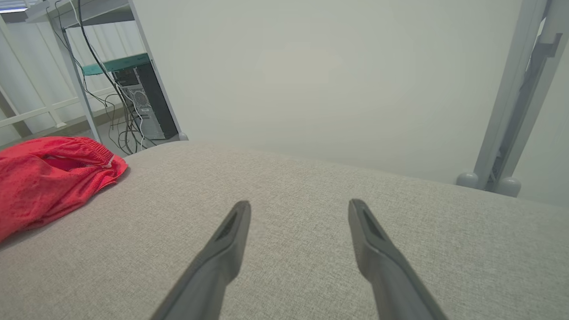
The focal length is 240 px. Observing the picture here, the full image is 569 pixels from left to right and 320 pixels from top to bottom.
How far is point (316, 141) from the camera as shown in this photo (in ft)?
2.162

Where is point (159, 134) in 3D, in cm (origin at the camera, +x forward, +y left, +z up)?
(143.2, 71.6, 14.3)

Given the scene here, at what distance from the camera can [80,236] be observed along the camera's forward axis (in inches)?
10.70

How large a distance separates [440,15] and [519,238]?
1.256ft

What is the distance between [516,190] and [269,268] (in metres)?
0.536

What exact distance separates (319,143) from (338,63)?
0.207 m

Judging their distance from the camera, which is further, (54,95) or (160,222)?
(54,95)

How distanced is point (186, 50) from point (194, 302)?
0.825 metres

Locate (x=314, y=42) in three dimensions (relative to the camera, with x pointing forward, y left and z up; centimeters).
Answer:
(54.0, -6.6, 25.9)

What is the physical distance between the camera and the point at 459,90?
0.434 meters

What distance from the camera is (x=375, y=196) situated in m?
0.267

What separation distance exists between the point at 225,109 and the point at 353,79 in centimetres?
42.4

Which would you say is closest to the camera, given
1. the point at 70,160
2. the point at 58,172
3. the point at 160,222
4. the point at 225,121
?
the point at 160,222

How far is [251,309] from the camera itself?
0.546 ft

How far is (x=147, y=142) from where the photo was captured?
58.98 inches

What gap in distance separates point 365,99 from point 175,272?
48.4cm

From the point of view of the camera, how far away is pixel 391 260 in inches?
2.83

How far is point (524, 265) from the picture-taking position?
0.548 feet

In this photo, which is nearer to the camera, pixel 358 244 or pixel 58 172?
pixel 358 244

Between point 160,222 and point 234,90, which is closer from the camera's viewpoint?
point 160,222

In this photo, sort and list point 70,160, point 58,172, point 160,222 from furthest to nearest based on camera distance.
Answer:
point 70,160 > point 58,172 > point 160,222

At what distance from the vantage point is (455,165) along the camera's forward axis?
49.7 centimetres

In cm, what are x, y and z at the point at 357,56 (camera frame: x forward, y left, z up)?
(50.5, -15.2, 21.5)
